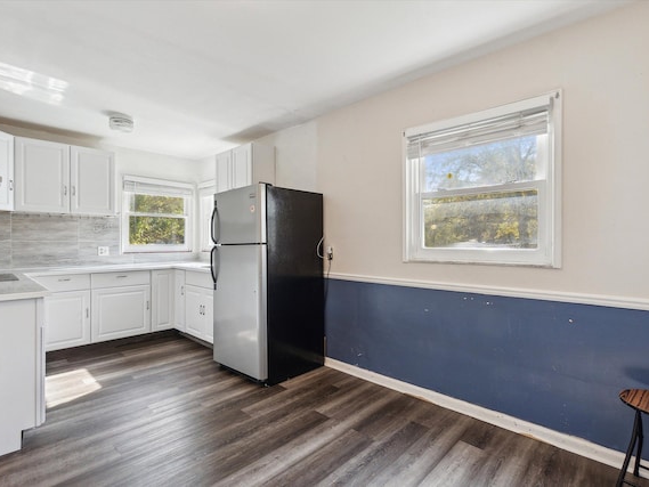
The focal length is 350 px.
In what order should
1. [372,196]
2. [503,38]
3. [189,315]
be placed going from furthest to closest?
[189,315], [372,196], [503,38]

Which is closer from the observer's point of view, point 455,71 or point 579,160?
point 579,160

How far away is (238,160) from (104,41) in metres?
1.77

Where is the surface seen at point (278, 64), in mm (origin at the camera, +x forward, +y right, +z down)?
(2354, -316, -1227)

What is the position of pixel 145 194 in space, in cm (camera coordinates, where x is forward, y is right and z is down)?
(441, -233, -64)

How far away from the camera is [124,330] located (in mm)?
3740

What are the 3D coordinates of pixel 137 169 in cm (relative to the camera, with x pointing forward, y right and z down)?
(432, -239, -95)

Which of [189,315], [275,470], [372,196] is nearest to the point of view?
[275,470]

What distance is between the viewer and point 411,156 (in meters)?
2.65

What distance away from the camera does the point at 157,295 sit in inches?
158

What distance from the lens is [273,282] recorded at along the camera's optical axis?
9.19 ft

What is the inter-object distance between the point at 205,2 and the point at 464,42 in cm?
151

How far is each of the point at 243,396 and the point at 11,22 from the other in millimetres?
2716

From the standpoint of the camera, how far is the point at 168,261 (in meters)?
4.55

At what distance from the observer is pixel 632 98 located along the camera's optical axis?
180 centimetres

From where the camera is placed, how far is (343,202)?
3.11 metres

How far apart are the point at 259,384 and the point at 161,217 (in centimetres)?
287

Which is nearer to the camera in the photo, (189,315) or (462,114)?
(462,114)

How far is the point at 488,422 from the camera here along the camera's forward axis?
2.24 m

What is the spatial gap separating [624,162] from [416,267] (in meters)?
1.31

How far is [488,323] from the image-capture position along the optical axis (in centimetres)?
227

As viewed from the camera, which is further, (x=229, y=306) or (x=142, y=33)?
(x=229, y=306)

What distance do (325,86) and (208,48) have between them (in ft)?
3.02
